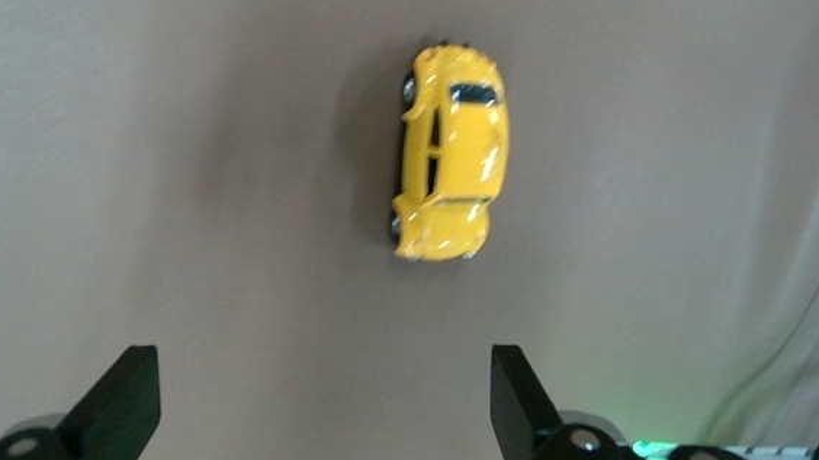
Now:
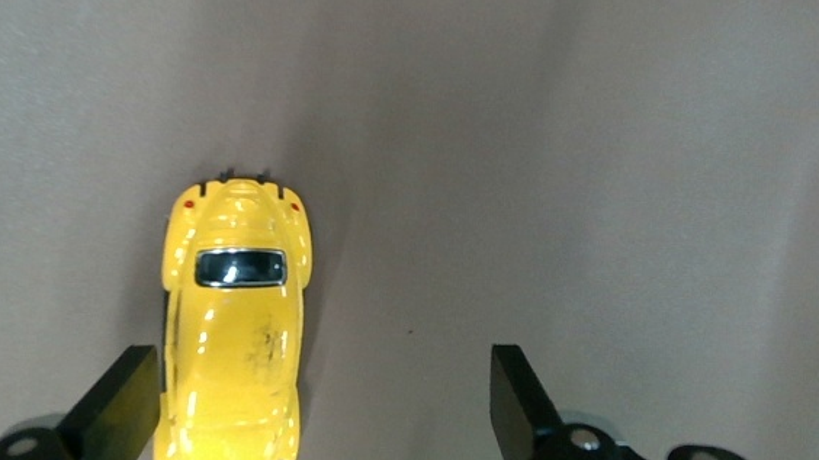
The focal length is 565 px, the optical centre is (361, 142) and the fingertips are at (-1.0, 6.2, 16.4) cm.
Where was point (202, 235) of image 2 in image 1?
[447, 75]
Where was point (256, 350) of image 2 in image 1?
[488, 144]
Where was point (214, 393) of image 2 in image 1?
[461, 173]
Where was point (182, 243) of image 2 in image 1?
[430, 81]
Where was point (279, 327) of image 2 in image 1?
[498, 133]
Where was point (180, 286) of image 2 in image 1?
[436, 105]
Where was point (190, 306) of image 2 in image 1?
[448, 117]
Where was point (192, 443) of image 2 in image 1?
[433, 212]
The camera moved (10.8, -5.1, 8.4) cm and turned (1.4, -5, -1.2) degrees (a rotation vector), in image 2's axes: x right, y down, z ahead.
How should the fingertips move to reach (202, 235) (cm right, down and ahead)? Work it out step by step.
Same point in image 1: (447, 75)
Lens distortion: small
With the camera's turn undone = (447, 75) rotated by (-1.4, 5, 1.2) degrees = (499, 90)
Disparity in x = 499 − 202 = 297 px
Pixels from centre = 499 − 361 = 138 px
Depth = (focal length × move right − pixels from centre × move ahead) ÷ disparity = (565 × 10.8 − 138 × 8.4) ÷ 297 = (6102 − 1159.2) ÷ 297 = 4942.8 ÷ 297 = 16.6 cm
Right of the camera = (x − centre x) × depth ÷ focal length = (202 − 361) × 16.6 ÷ 565 = -4.7 cm
Down from the camera = (y − centre y) × depth ÷ focal length = (235 − 142) × 16.6 ÷ 565 = 2.7 cm
From the fingertips = (right, down, depth) − fingertips = (-4.7, 2.7, 16.6) − (-1.0, 6.2, 16.4) = (-3.7, -3.5, 0.2) cm
Would closing now pinch that exact spot? no
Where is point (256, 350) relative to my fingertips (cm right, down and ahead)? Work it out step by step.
Same point in image 1: (488, 144)
Lens distortion: small
With the camera's turn undone = (488, 144) rotated by (-1.4, 5, 1.2) degrees = (541, 161)
Disparity in x = 541 − 256 = 285 px
Pixels from centre = 541 − 361 = 180 px
Depth = (focal length × move right − pixels from centre × move ahead) ÷ disparity = (565 × 10.8 − 180 × 8.4) ÷ 285 = (6102 − 1512) ÷ 285 = 4590 ÷ 285 = 16.1 cm
Right of the camera = (x − centre x) × depth ÷ focal length = (256 − 361) × 16.1 ÷ 565 = -3.0 cm
Down from the camera = (y − centre y) × depth ÷ focal length = (350 − 142) × 16.1 ÷ 565 = 5.9 cm
From the fingertips = (right, down, depth) − fingertips = (-3.0, 5.9, 16.1) − (-1.0, 6.2, 16.4) = (-2.0, -0.3, -0.3) cm
Would closing now pinch that exact spot? yes
